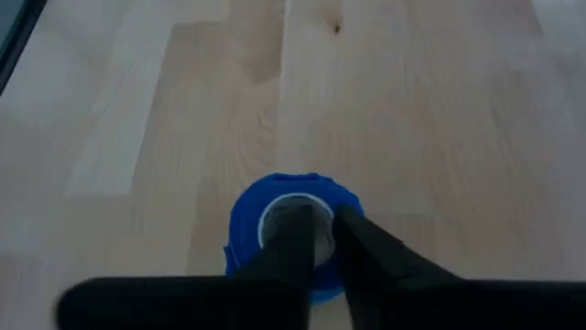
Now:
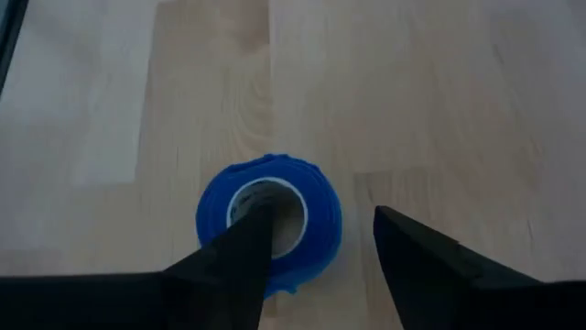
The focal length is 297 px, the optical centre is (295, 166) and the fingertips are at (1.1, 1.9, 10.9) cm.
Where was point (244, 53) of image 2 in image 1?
[254, 84]
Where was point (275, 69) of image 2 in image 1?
[282, 102]
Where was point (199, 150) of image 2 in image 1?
[199, 172]
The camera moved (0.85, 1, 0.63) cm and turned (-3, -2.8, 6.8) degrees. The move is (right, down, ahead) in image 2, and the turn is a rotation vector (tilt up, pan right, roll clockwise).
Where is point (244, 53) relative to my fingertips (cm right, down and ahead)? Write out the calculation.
Same point in image 1: (254, 84)
Lens distortion: small
Without the rotation = (254, 84) rotated by (3, 2.8, -6.8) degrees = (258, 72)
Disparity in y = 72 - 53 = 19 px
Pixels from centre = 72 - 166 = -94 px
Depth = (focal length × move down - pixels from centre × move ahead) / disparity = (297 × 1 - (-94) × 0.63) / 19 = (297 - (-59.22)) / 19 = 356.22 / 19 = 18.7 cm
Right of the camera = (x - centre x) × depth / focal length = (244 - 295) × 18.7 / 297 = -3.2 cm
Down from the camera = (y - centre y) × depth / focal length = (53 - 166) × 18.7 / 297 = -7.1 cm
From the fingertips = (right, down, depth) - fingertips = (-3.2, -7.1, 18.7) - (1.1, 1.9, 10.9) = (-4.3, -9.0, 7.8) cm
Would closing now pinch that exact spot? no
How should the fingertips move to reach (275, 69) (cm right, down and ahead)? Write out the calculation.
Same point in image 1: (282, 102)
Lens distortion: small
Without the rotation = (282, 102) rotated by (3, 2.8, -6.8) degrees = (288, 87)
Disparity in y = 87 - 69 = 18 px
Pixels from centre = 87 - 166 = -79 px
Depth = (focal length × move down - pixels from centre × move ahead) / disparity = (297 × 1 - (-79) × 0.63) / 18 = (297 - (-49.77)) / 18 = 346.77 / 18 = 19.3 cm
Right of the camera = (x - centre x) × depth / focal length = (275 - 295) × 19.3 / 297 = -1.3 cm
Down from the camera = (y - centre y) × depth / focal length = (69 - 166) × 19.3 / 297 = -6.3 cm
From the fingertips = (right, down, depth) - fingertips = (-1.3, -6.3, 19.3) - (1.1, 1.9, 10.9) = (-2.4, -8.2, 8.4) cm
Would closing now pinch that exact spot? no
